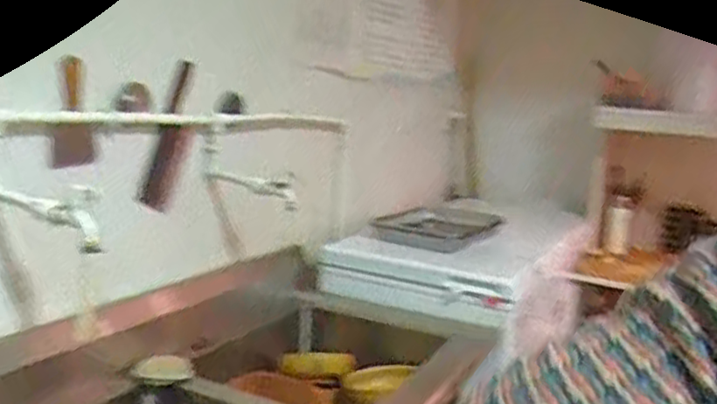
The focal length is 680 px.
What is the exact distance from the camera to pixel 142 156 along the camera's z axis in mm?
1374

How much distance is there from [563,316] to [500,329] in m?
0.626

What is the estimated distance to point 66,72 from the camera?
118.9 cm

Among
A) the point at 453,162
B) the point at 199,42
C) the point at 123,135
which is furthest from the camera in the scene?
the point at 453,162

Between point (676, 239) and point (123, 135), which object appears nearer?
point (123, 135)

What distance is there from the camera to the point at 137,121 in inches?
51.03

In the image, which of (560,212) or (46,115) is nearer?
(46,115)

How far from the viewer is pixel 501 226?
2274mm

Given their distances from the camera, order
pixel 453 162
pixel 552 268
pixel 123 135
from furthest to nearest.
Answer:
pixel 453 162
pixel 552 268
pixel 123 135

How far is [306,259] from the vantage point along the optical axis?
1894 mm

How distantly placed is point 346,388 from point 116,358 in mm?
552

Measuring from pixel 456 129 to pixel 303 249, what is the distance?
1.094m

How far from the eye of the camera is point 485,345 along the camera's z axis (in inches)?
59.21

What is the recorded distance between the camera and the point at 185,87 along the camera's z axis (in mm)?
1392

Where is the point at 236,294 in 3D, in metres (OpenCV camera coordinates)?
(-0.341, 0.258, 1.909)

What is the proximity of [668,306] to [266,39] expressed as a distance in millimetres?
1467

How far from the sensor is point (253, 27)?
1715mm

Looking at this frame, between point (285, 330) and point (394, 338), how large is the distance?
346 millimetres

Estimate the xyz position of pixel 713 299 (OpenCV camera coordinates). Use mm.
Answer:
(208, 57, 400)

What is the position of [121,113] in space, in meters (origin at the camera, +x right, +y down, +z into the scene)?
(-0.431, -0.162, 1.245)

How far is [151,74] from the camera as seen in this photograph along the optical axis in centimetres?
130.8

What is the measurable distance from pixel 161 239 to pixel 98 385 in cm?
32.5

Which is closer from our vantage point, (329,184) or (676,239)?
(329,184)
